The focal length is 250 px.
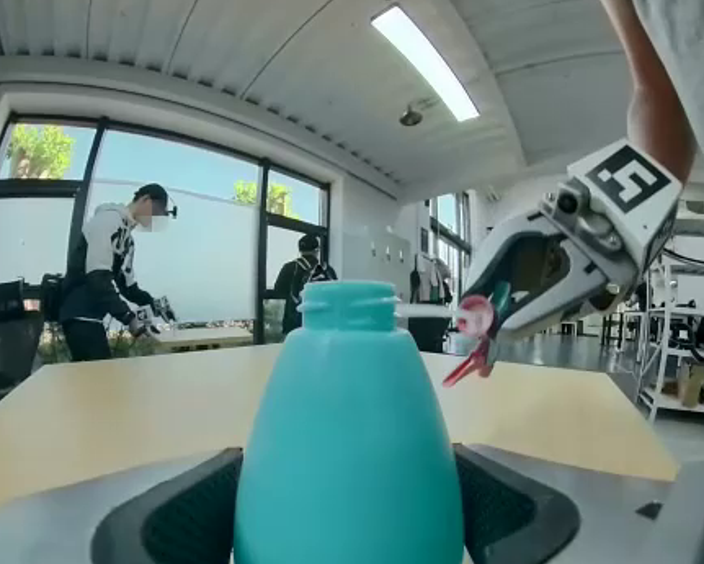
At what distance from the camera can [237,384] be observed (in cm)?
41.5

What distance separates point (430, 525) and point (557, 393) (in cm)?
51.3

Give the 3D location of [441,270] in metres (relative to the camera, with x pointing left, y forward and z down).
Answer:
(-1.574, 4.251, -0.228)

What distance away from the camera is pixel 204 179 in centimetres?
227.2

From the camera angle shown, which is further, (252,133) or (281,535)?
(252,133)

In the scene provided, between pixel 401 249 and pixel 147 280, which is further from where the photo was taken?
pixel 401 249

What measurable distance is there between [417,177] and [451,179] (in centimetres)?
53.4

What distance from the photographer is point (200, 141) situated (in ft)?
7.13

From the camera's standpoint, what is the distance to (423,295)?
3.91 metres

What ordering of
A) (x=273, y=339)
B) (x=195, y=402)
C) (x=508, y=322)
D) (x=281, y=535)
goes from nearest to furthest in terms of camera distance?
(x=281, y=535) < (x=508, y=322) < (x=195, y=402) < (x=273, y=339)

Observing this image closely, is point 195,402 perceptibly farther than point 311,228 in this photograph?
No

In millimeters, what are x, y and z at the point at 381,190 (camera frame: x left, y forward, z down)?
(-445, 3737, -1400)

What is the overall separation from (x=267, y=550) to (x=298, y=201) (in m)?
3.31

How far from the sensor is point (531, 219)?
0.661 ft

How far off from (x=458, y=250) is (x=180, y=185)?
507.9 centimetres

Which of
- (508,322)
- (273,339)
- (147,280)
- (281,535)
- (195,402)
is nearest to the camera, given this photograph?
(281,535)

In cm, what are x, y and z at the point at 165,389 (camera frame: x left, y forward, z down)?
(34.1, 35.1, 18.3)

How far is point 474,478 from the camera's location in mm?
60

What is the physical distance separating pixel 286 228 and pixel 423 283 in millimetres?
2294

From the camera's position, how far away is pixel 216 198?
2.35 metres

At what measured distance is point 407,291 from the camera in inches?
134.33

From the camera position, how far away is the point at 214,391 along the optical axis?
371 mm
